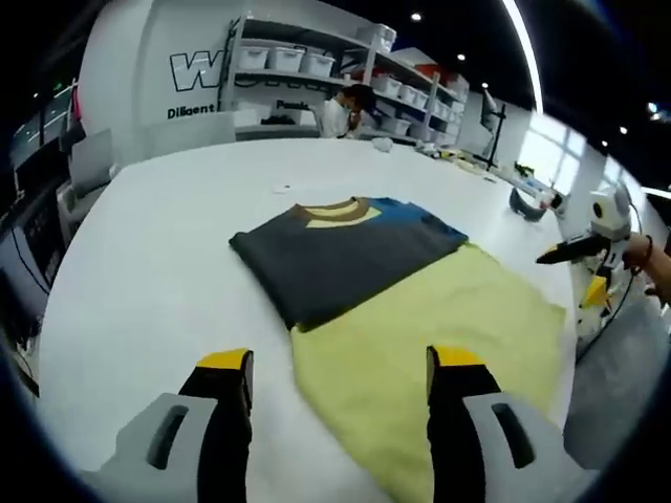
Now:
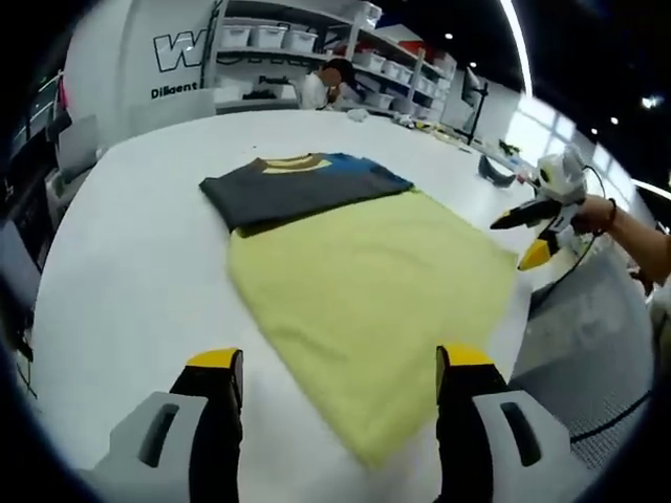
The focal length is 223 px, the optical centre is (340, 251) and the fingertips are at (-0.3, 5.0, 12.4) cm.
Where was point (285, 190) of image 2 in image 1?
[339, 254]
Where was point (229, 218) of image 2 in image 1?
[278, 301]
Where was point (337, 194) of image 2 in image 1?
[397, 259]
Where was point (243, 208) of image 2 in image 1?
[293, 284]
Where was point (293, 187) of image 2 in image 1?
[345, 248]
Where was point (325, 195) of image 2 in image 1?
[385, 261]
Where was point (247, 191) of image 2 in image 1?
[293, 255]
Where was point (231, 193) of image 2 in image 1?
[273, 259]
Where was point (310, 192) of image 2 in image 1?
[368, 257]
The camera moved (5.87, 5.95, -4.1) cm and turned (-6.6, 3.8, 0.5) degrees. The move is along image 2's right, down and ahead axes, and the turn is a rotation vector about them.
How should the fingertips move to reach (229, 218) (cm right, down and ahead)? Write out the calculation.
Match in image 1: (278, 301)
Lens distortion: too large to triangulate
Estimated depth ≈ 22.1 cm
Right of the camera ≈ -12.3 cm
Down from the camera ≈ -3.6 cm
Offset = (right, down, depth) - fingertips = (-12.3, -3.6, 22.1) - (-0.3, 5.0, 12.4) = (-12.0, -8.6, 9.7) cm
Between the fingers? no
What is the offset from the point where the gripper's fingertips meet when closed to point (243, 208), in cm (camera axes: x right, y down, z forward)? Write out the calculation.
Match in image 1: (293, 284)
Lens distortion: too large to triangulate
Estimated depth ≈ 24.1 cm
Right of the camera ≈ -11.4 cm
Down from the camera ≈ -5.1 cm
Offset = (right, down, depth) - fingertips = (-11.4, -5.1, 24.1) - (-0.3, 5.0, 12.4) = (-11.1, -10.1, 11.7) cm
Between the fingers? no
